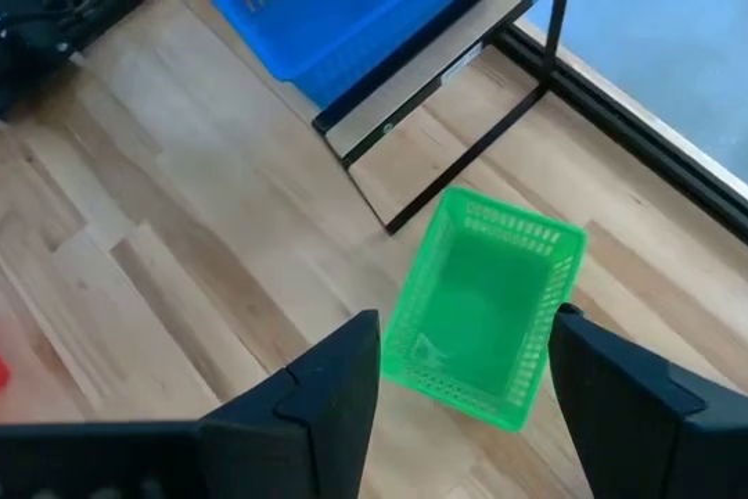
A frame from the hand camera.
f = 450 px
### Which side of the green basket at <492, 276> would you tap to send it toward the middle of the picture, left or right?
right

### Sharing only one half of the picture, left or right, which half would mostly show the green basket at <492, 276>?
right

